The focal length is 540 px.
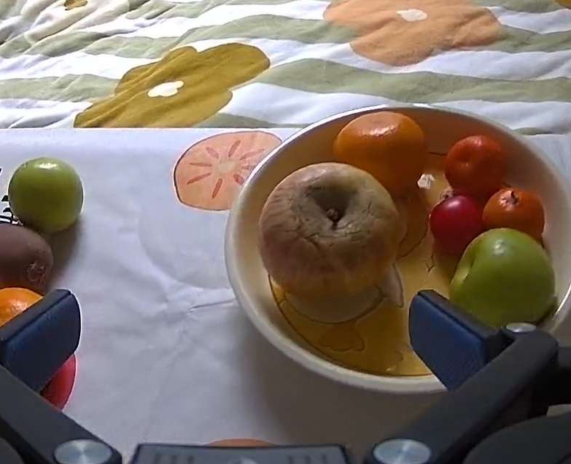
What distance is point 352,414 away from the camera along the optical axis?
0.858ft

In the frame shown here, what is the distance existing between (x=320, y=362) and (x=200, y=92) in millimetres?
594

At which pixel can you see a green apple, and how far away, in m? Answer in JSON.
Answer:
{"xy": [505, 278], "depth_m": 0.241}

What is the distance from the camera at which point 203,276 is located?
0.331 meters

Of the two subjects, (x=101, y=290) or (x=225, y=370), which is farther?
(x=101, y=290)

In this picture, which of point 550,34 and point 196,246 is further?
point 550,34

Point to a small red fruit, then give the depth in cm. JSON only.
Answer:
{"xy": [456, 223], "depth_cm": 29.6}

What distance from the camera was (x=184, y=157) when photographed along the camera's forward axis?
40.6 cm

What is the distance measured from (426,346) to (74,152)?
38.2 cm

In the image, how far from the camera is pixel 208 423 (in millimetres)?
268

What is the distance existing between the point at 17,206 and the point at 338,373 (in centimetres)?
24.8

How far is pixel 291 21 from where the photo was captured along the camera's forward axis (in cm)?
85.4

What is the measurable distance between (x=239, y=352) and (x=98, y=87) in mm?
698

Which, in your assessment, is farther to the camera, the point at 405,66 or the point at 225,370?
the point at 405,66

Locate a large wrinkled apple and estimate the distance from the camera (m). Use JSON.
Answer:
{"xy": [329, 223], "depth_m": 0.262}

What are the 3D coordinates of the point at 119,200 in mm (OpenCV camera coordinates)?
(-121, -22, 385)

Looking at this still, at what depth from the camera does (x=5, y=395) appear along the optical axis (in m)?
0.069

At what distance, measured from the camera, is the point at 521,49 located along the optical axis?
0.739m

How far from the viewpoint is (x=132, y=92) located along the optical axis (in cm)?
80.9

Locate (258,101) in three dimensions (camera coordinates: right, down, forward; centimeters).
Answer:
(-3.5, -17.4, 71.4)
